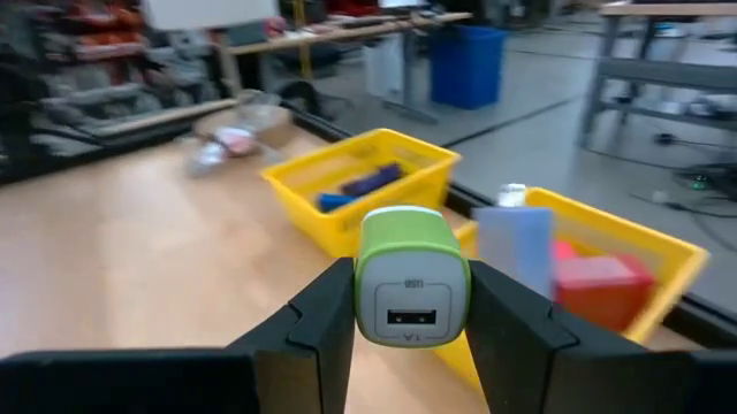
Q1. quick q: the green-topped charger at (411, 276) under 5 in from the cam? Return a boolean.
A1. true

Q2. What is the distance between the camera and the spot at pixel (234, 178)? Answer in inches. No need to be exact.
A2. 19 in

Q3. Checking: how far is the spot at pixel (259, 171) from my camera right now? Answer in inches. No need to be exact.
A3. 19 in

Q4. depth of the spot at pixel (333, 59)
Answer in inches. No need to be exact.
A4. 119 in

